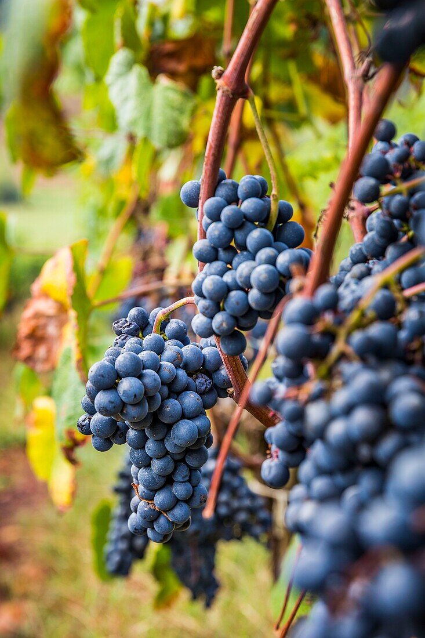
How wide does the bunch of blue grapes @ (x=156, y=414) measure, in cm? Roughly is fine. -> 6cm
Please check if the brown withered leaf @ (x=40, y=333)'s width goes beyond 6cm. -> no
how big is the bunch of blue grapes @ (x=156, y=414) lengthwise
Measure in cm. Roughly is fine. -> 10cm
